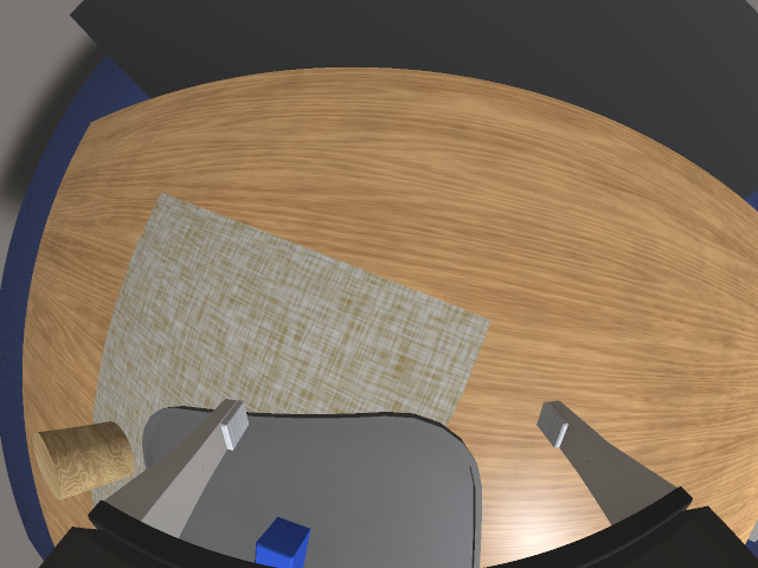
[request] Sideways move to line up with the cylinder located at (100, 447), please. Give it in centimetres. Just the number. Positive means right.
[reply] -22.7
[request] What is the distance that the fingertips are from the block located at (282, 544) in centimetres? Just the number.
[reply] 12.6
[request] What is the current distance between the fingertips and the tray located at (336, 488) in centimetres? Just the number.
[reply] 10.4
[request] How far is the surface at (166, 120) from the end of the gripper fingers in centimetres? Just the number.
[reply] 35.4
